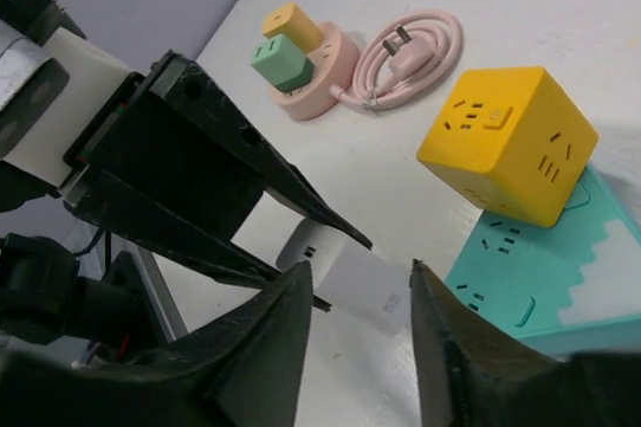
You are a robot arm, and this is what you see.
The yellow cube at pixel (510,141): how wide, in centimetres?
8.0 cm

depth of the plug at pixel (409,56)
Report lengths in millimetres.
367 mm

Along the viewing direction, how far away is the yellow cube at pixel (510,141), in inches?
8.3 in

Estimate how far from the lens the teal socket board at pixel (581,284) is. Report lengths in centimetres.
21.8 cm

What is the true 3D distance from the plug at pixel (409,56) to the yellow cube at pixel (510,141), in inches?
7.3 in

